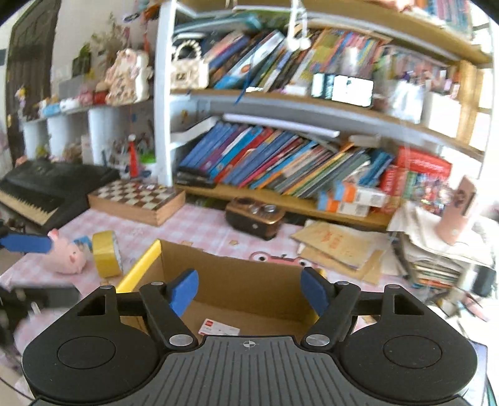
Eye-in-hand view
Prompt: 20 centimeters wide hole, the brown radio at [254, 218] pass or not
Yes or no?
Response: Yes

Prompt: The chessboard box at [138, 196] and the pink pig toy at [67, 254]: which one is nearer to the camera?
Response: The pink pig toy

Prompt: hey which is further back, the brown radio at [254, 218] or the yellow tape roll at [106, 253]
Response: The brown radio

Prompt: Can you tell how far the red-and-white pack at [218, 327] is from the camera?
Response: About 30.9 centimeters

